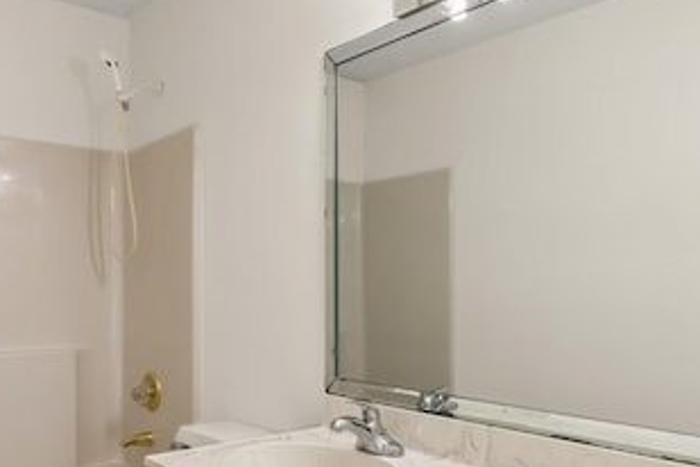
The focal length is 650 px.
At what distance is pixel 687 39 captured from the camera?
114cm

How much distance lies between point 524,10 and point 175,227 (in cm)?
159

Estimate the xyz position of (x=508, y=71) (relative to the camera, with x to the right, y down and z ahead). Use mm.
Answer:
(349, -349, 1444)

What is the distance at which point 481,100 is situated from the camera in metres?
1.50

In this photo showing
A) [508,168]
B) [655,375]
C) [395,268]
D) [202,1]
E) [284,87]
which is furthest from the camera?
[202,1]

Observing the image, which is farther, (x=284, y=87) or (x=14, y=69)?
(x=14, y=69)

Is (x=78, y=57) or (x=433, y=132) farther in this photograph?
(x=78, y=57)

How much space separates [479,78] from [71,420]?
2.14 metres

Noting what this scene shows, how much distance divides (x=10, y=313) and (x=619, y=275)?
7.64 ft

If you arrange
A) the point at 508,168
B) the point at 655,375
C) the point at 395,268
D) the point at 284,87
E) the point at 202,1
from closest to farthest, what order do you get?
the point at 655,375
the point at 508,168
the point at 395,268
the point at 284,87
the point at 202,1

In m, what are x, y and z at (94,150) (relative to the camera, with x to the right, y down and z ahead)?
(-1.10, -0.35, 2.88)

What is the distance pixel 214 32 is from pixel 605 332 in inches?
69.7

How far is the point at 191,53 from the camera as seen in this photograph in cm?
252

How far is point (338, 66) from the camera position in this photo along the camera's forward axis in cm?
183

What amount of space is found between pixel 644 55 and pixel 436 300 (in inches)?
27.4

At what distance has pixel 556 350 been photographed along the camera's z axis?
4.23 ft

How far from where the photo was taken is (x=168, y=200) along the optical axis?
8.49 feet

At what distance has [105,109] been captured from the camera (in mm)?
2902

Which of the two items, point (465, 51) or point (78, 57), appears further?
point (78, 57)

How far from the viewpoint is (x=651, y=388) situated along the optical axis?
113 cm

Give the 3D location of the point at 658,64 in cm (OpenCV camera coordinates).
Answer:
(55, -30, 118)

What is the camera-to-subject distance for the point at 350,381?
1745 mm

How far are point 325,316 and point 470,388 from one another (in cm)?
52
